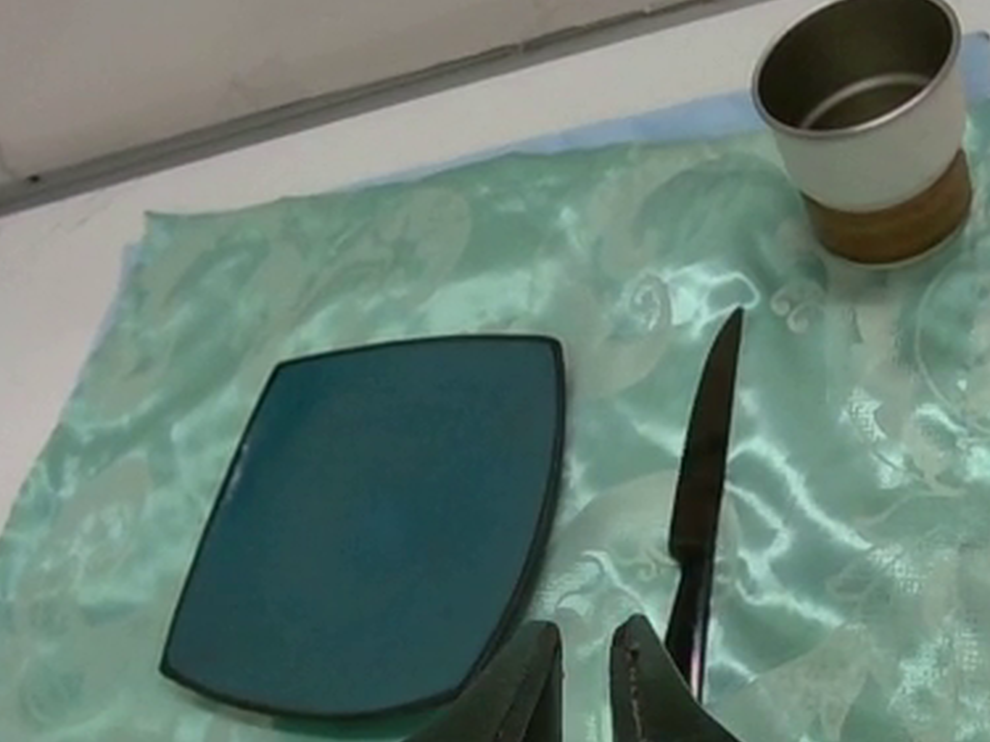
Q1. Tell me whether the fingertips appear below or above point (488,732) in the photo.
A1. The fingertips appear above point (488,732) in the photo.

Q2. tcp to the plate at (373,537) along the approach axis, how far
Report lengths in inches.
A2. Estimated 7.8 inches.

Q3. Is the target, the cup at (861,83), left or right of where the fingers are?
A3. Pretty sure it's right.

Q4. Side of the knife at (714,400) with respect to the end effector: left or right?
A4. Right, as far as I can tell.

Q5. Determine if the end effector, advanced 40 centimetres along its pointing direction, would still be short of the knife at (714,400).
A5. no

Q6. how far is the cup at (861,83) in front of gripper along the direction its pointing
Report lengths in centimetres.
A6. That'd be 32.3 centimetres.

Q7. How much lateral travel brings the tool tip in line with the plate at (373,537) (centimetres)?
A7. It comes to 10.1 centimetres left.

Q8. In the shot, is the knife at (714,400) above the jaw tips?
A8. Yes.

